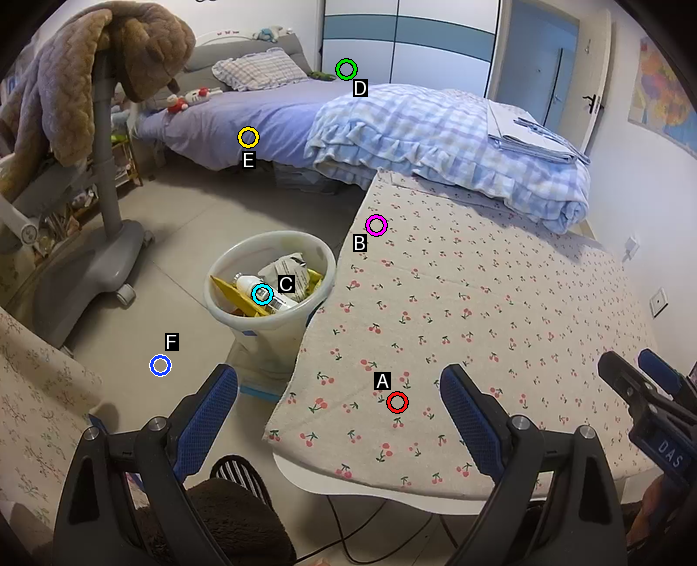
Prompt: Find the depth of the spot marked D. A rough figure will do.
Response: Estimated at 1955 mm.

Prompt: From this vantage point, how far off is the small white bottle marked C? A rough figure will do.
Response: 324 mm or so.

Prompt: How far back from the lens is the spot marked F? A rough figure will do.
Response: It's roughly 540 mm from the lens.

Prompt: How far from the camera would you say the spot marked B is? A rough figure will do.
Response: That's 419 mm.

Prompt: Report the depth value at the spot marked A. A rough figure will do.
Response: Depth: 238 mm.

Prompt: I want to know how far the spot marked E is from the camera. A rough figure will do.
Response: It's 774 mm away.

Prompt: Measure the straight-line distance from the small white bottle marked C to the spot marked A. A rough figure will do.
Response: Around 203 mm.

